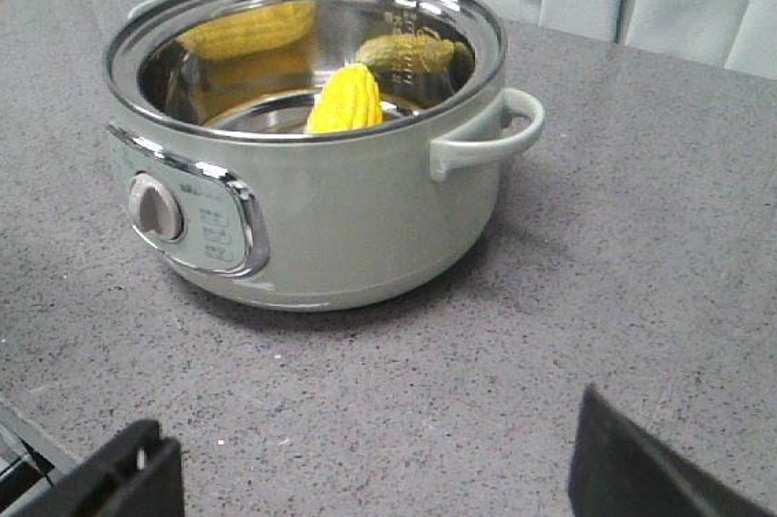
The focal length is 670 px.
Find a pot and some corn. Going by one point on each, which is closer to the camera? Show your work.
Pot: pixel (279, 217), depth: about 34.8 cm
Corn: pixel (268, 26), depth: about 49.4 cm
Comparison: 34.8 < 49.4
Closer: pot
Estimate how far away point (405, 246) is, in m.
0.378
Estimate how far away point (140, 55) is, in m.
0.415
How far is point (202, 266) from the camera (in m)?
0.381
